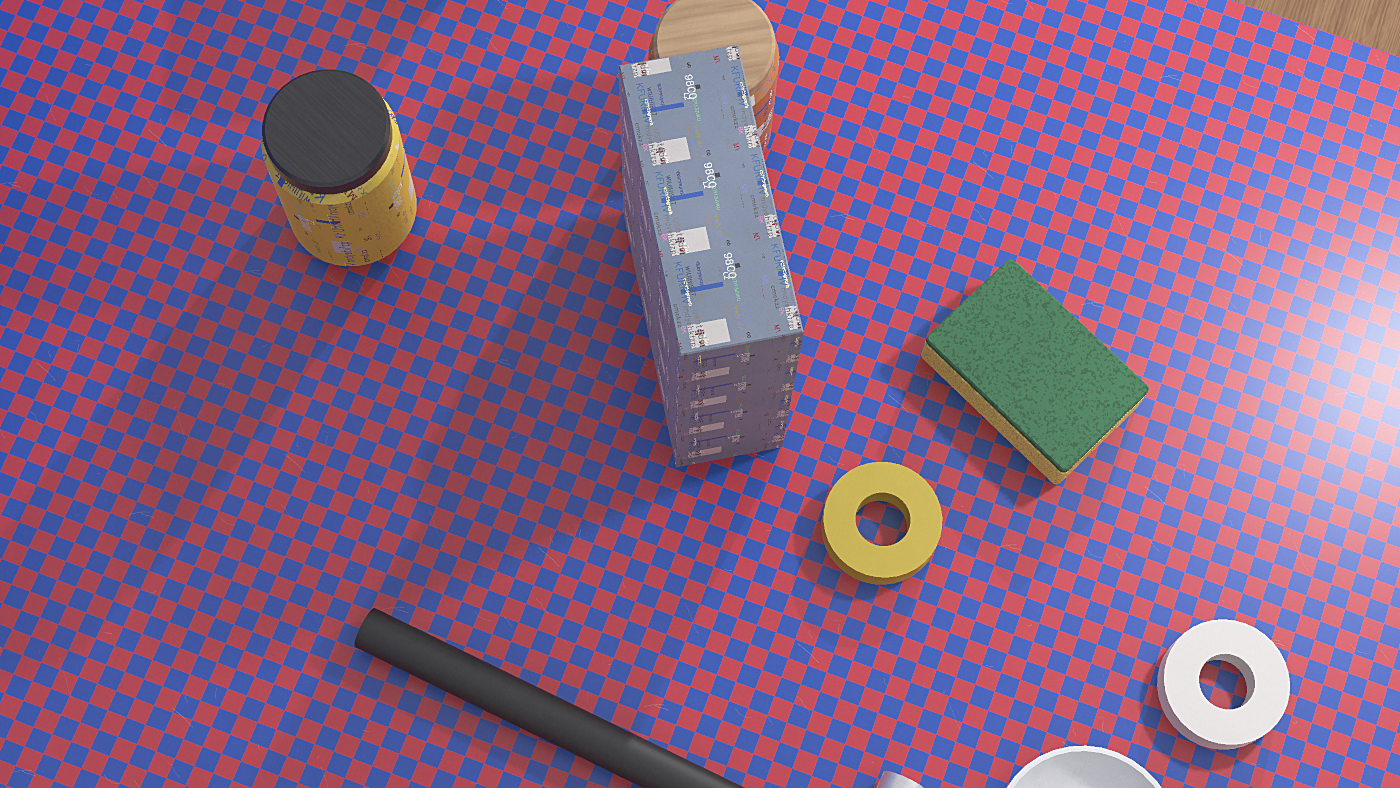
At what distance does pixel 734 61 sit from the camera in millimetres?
1221

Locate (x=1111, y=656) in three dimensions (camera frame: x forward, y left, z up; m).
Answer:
(1.350, -0.238, -0.152)

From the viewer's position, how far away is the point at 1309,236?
142.8 centimetres

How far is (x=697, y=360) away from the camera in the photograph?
3.895 ft

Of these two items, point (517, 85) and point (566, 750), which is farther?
point (517, 85)

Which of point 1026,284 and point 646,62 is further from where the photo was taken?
point 1026,284

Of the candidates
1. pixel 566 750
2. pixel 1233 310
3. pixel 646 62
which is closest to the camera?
pixel 646 62

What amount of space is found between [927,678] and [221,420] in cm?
44.1

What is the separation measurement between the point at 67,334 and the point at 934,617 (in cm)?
54.1

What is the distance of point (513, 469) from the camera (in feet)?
4.51

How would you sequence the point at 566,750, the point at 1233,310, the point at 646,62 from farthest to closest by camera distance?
the point at 1233,310, the point at 566,750, the point at 646,62

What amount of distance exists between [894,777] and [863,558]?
127 mm

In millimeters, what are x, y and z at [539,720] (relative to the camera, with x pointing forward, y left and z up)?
(1309, 90, -183)

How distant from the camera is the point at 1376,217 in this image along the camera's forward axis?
56.40 inches

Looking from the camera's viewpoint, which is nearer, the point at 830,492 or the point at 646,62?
the point at 646,62

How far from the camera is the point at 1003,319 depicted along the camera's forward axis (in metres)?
1.37

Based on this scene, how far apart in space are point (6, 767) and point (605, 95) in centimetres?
53.3

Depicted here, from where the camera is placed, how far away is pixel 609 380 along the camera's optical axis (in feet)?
4.57

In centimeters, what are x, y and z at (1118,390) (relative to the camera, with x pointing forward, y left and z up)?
(136.2, -24.4, 0.2)

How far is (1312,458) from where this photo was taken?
54.60 inches

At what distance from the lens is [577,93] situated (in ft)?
4.75

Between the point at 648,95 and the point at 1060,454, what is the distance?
1.086ft

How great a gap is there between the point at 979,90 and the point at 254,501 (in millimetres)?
509
